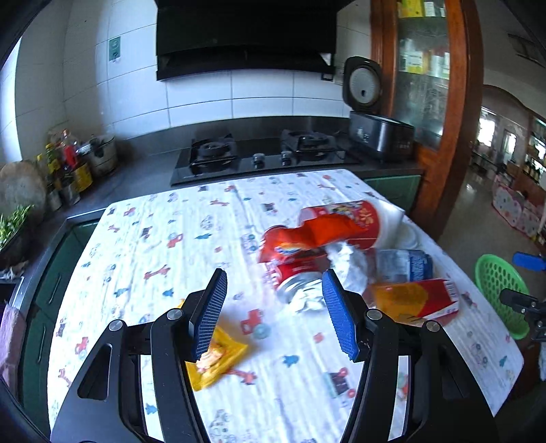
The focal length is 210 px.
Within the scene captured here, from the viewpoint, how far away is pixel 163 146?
0.910 m

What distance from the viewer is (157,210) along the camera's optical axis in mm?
467

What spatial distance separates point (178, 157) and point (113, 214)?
457 mm

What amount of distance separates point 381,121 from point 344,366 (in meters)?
0.859

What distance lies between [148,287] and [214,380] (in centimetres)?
18.6

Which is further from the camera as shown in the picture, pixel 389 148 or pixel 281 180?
pixel 389 148

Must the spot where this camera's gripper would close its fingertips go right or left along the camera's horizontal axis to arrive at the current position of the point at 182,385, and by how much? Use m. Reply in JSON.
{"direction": "left", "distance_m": 0.025}

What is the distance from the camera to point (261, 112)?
0.986 meters

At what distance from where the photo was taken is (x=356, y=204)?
0.283 meters

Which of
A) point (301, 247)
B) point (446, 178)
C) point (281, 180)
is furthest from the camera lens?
point (446, 178)

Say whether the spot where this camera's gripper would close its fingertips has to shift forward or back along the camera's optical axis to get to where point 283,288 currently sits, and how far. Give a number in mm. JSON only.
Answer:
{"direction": "forward", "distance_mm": 109}

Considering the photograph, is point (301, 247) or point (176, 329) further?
point (301, 247)

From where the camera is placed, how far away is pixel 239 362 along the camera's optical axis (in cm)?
20.1

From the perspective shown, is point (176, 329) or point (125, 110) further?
point (125, 110)

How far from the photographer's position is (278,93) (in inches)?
37.26

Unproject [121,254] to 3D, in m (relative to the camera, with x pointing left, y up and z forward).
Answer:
(0.305, -0.069, 0.337)

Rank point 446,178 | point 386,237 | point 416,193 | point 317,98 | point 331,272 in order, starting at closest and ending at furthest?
1. point 331,272
2. point 386,237
3. point 446,178
4. point 416,193
5. point 317,98

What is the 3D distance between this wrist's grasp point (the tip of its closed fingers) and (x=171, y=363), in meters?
0.089

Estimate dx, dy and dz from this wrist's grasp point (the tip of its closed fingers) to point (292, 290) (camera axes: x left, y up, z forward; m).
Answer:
(-0.022, -0.048, 0.107)

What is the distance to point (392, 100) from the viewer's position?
3.049 ft

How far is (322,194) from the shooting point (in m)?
0.520

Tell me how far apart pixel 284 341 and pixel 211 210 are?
1.085 ft

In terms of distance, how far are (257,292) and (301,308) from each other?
80 millimetres

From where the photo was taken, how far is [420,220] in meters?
0.932

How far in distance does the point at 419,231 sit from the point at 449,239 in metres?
1.749

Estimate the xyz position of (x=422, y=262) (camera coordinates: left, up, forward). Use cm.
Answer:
(-21.2, -6.1, 24.5)

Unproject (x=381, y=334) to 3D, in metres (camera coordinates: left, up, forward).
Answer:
(-0.039, -0.041, 0.061)
